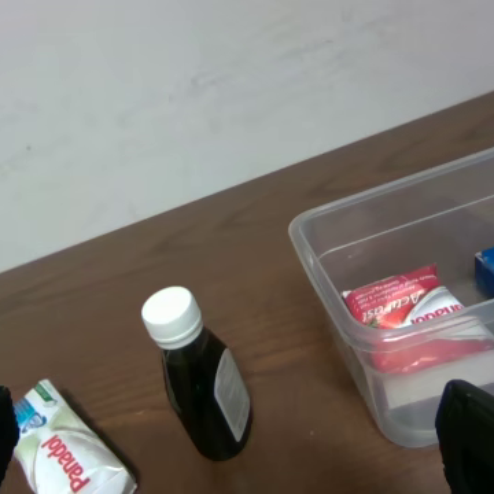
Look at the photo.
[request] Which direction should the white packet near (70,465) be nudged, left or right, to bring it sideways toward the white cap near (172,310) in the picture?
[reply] Right.
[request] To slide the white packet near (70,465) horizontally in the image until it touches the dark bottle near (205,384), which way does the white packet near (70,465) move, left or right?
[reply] Right.
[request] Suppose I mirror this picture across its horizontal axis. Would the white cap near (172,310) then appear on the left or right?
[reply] Left.
